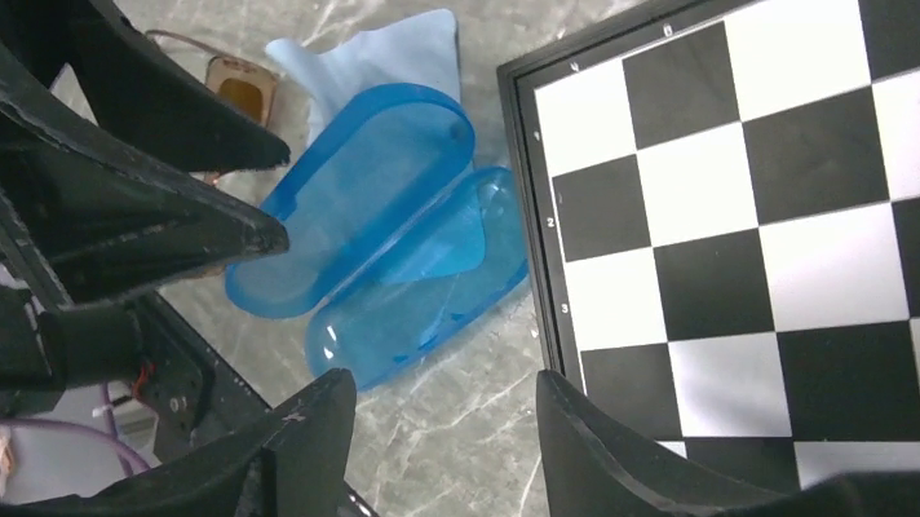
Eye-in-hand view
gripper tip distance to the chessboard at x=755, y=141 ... 13 cm
